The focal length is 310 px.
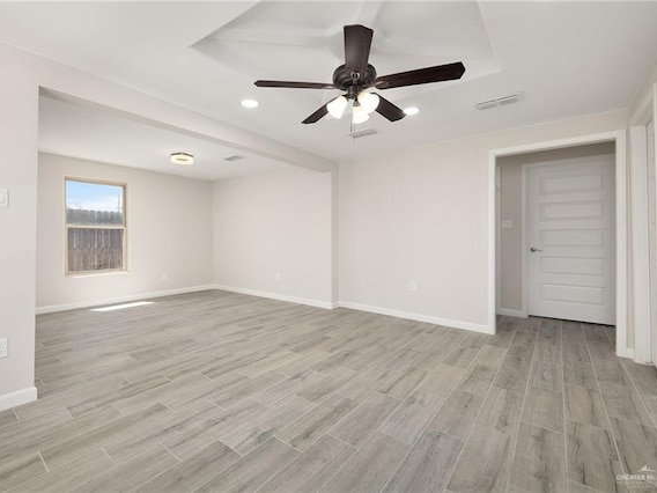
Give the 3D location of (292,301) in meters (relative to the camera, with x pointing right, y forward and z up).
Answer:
(-0.70, 5.70, -1.02)

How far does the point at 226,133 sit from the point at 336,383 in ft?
9.31

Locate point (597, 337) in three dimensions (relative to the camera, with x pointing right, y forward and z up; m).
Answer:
(3.14, 3.79, -1.06)

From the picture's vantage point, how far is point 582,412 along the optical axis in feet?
7.06

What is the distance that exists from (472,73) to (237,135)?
2447mm

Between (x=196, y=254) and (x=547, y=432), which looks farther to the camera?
(x=196, y=254)

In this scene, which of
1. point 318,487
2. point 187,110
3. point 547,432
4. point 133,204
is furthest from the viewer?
point 133,204

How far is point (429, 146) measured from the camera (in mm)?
4362

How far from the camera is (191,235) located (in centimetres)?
677

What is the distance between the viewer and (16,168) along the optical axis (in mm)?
1999

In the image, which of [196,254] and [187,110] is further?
[196,254]

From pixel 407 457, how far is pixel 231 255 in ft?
19.2

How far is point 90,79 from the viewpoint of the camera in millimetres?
2357

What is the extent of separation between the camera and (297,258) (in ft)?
18.6

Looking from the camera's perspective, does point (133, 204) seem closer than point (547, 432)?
No

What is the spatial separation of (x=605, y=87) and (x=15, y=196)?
4693 millimetres

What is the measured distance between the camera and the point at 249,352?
3.13 m

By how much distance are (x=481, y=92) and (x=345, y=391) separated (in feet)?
9.26

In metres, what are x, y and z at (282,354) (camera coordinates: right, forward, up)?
(-0.47, 3.10, -1.10)

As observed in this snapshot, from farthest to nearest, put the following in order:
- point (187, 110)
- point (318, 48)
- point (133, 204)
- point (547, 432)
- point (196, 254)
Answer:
point (196, 254), point (133, 204), point (187, 110), point (318, 48), point (547, 432)

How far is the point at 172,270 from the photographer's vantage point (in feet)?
21.1

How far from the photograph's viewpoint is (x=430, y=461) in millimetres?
1650

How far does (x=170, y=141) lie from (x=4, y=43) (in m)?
2.21
